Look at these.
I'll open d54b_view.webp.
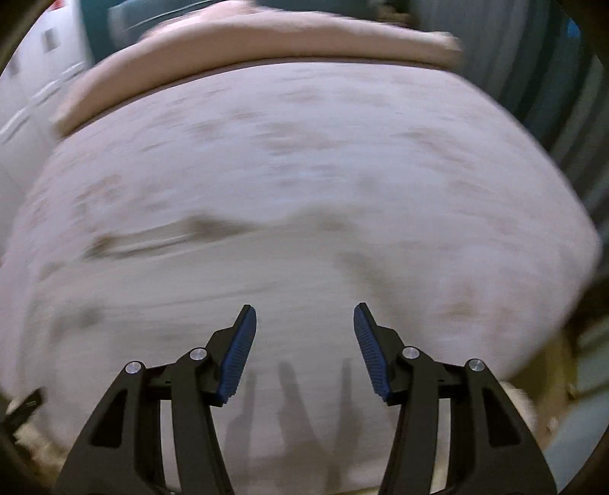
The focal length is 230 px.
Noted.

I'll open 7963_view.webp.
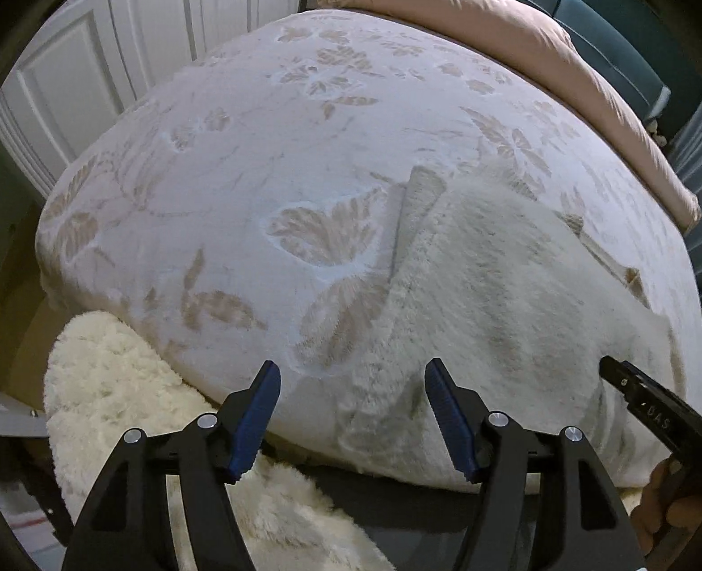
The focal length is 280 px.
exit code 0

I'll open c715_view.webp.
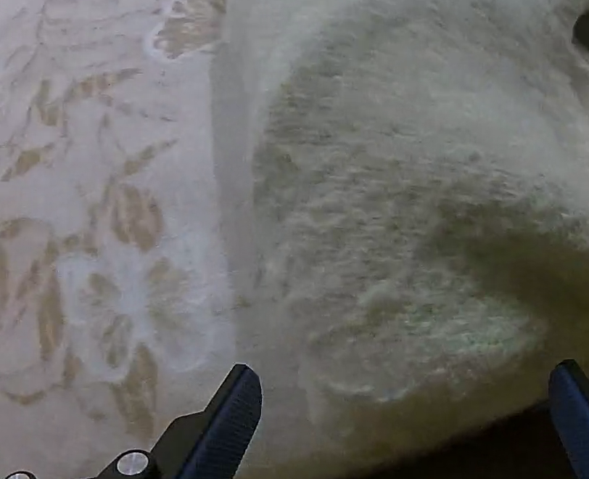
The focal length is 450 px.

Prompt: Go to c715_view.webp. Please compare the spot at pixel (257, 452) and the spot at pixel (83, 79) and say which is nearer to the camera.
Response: spot at pixel (257, 452)

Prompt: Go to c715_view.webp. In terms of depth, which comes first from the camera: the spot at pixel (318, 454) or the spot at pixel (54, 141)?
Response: spot at pixel (318, 454)

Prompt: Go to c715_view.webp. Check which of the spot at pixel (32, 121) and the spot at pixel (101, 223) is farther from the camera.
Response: spot at pixel (32, 121)

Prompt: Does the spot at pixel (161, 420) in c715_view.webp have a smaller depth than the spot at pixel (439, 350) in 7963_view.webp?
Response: no

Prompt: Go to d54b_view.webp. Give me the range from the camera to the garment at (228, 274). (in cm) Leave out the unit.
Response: 20.6

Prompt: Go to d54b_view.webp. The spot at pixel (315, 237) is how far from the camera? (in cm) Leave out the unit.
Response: 22.6

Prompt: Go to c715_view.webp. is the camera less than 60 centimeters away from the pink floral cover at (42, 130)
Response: yes

